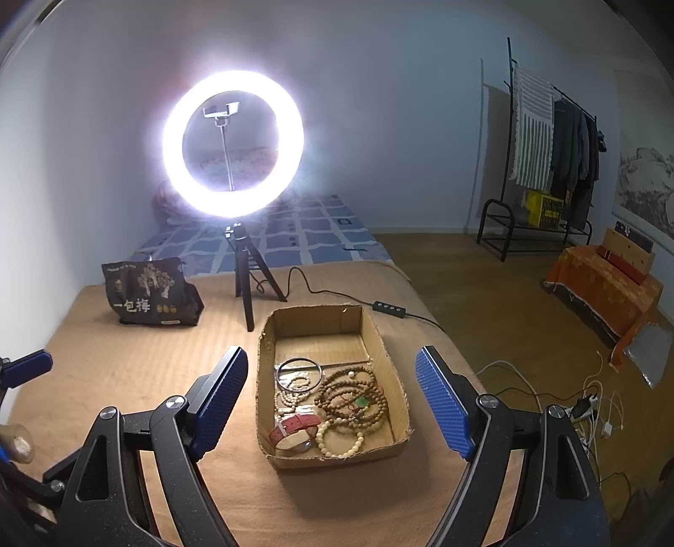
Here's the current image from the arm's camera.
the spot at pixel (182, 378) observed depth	360 mm
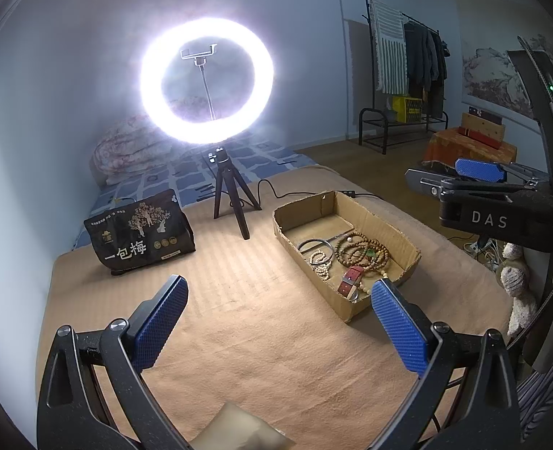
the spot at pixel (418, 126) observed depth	2336 mm
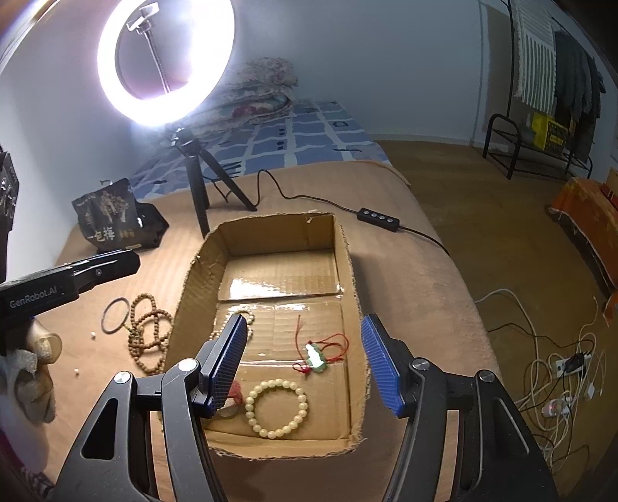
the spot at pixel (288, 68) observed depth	806 mm
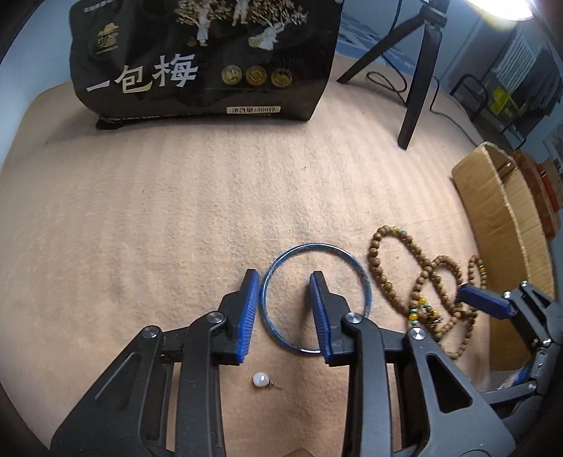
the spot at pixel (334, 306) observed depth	88 mm
